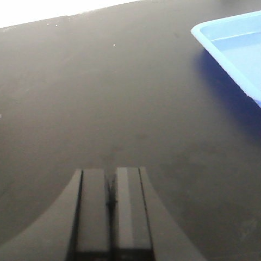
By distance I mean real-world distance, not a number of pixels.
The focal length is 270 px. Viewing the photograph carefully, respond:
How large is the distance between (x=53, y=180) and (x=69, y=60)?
0.30 m

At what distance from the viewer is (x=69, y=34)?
0.63m

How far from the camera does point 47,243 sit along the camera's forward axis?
6.7 cm

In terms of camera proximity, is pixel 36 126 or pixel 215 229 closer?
pixel 215 229

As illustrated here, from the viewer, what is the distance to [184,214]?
0.776 feet

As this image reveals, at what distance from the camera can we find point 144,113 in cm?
34.9

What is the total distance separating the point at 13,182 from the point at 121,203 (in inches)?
9.32

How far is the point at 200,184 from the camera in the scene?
25.7 centimetres

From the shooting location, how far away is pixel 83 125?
1.142 feet

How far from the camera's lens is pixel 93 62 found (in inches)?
19.32

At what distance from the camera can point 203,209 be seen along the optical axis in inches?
9.36

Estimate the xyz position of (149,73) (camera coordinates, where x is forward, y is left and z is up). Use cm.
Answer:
(42.8, -3.0, 9.2)

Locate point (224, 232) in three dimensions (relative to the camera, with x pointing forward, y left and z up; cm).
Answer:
(22.1, -7.3, -8.0)

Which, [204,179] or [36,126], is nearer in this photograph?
[204,179]

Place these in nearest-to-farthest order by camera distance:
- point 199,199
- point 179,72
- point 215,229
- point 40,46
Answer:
1. point 215,229
2. point 199,199
3. point 179,72
4. point 40,46

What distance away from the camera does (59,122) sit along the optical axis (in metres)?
0.36

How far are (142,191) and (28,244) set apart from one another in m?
0.04

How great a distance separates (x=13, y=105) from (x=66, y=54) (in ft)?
0.59

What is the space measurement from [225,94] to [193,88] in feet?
0.14

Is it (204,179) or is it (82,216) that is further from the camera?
(204,179)

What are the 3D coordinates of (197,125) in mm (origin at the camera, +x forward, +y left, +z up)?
(319, -77, 6)

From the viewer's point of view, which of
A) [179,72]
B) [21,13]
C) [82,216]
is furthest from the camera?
[21,13]

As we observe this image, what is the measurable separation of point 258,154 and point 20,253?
0.858ft
